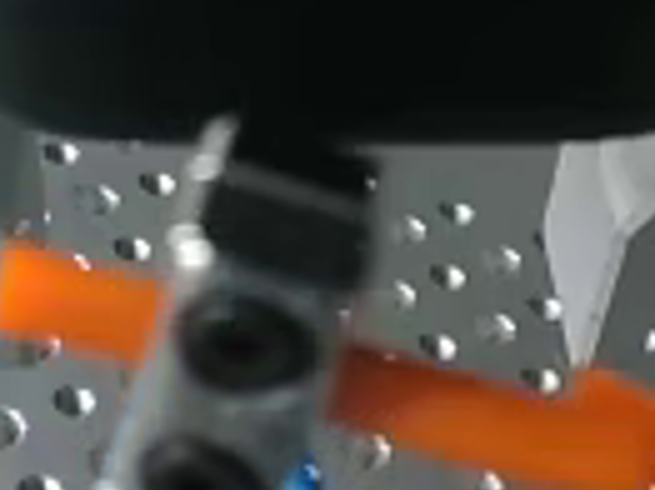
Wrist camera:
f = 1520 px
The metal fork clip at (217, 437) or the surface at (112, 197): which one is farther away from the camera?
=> the surface at (112, 197)
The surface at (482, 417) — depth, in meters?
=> roughly 0.051 meters
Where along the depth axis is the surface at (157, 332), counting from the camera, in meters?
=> roughly 0.047 meters
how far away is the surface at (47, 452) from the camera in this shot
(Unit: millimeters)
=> roughly 243 millimeters
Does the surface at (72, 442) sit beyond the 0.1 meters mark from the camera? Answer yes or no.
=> yes
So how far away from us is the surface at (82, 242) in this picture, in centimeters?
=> roughly 27.8 centimeters
